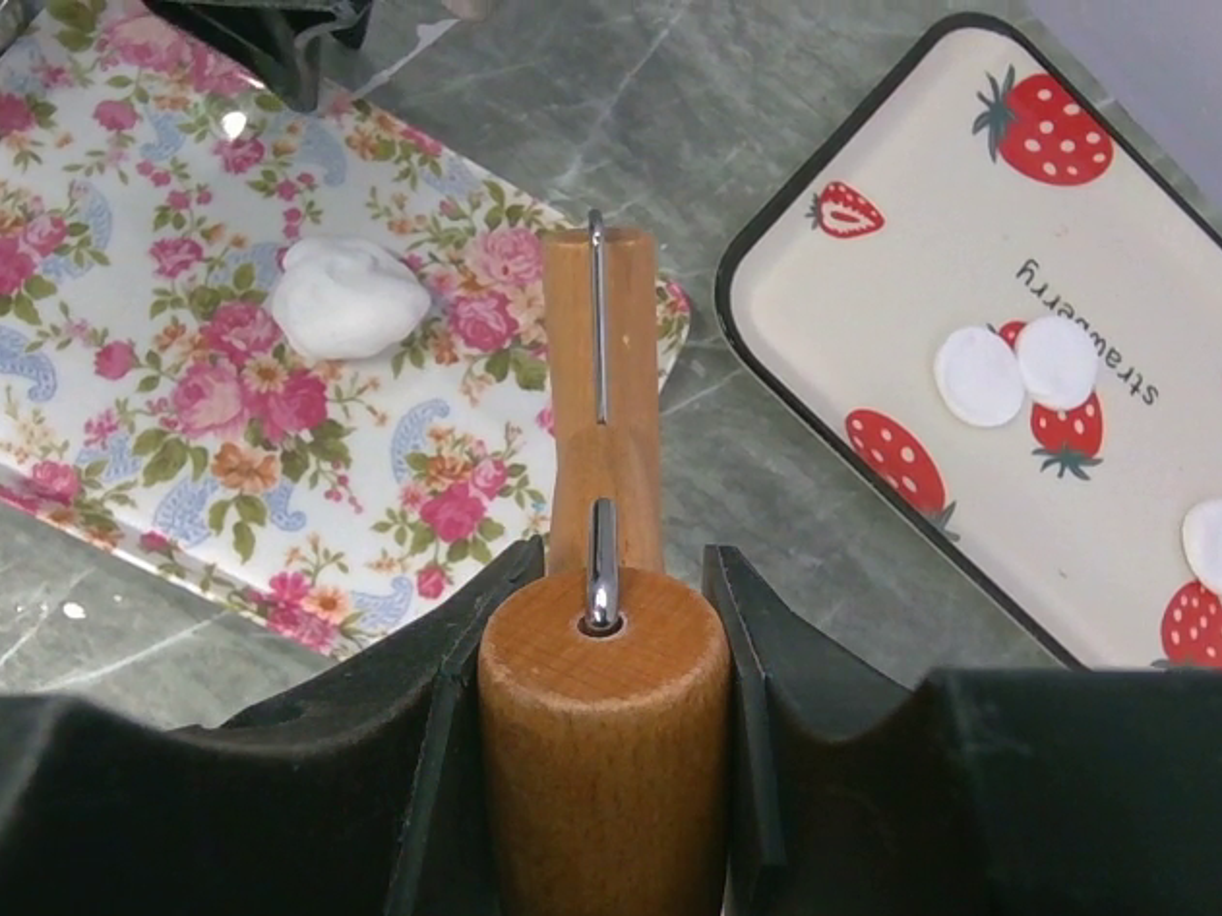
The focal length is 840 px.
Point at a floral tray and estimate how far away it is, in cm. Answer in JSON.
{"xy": [64, 359], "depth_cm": 33.2}
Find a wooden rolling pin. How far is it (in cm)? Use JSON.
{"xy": [599, 676], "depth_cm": 9.3}
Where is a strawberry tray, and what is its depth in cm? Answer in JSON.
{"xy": [977, 212], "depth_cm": 45.7}
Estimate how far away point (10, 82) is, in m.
0.336
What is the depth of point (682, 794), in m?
0.094
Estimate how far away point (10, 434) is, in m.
0.322
